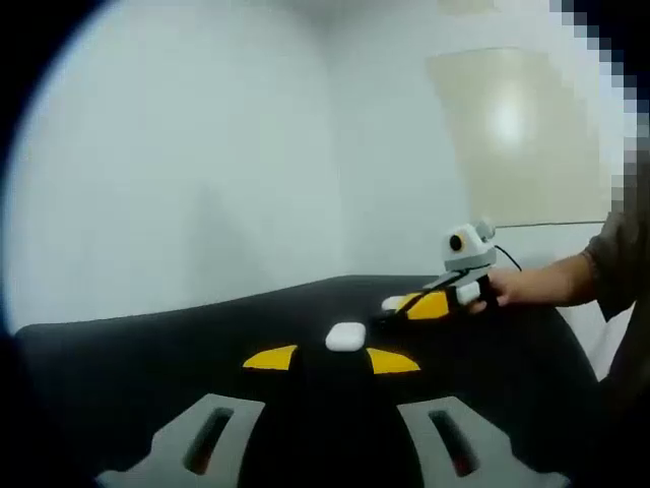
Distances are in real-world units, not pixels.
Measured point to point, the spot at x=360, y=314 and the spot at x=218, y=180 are 49.2 cm apart.
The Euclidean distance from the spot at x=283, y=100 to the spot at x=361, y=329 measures 80.7 cm.
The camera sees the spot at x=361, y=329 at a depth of 25.0 cm.
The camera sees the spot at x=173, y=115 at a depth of 37.8 cm.
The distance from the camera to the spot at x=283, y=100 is 65.7 cm.
